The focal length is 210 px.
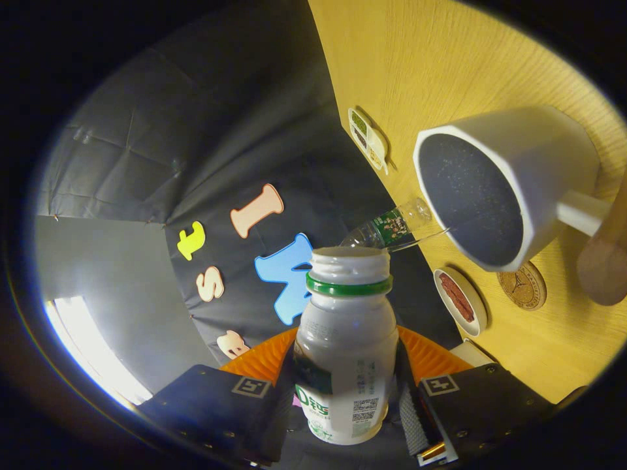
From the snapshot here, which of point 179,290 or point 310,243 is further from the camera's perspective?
point 179,290

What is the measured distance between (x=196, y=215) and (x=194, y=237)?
14.7 cm

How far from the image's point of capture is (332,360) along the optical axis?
84 millimetres

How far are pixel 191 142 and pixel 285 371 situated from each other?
1.429 m

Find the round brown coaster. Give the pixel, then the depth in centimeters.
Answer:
(521, 286), 15.2 centimeters

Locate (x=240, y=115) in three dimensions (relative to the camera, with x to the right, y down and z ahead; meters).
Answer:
(-0.423, -0.722, 0.927)

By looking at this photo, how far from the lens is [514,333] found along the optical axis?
17.8cm

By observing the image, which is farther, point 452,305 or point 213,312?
point 213,312

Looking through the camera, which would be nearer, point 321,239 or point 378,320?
point 378,320

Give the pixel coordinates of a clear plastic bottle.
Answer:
(390,226)

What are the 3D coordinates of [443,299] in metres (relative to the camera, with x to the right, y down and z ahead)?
(0.310, 0.180, 0.427)

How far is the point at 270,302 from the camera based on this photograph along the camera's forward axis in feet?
2.926

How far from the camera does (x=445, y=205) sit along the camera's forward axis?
9.7 centimetres

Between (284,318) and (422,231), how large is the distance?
27.15 inches

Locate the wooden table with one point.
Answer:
(448,59)

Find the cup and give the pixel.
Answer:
(506, 183)

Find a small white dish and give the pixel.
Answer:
(462,301)

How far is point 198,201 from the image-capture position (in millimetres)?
1177

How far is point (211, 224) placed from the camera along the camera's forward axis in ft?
3.613

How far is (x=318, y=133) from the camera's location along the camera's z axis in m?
0.926

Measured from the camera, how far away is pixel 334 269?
3.61 inches

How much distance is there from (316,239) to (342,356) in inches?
30.39
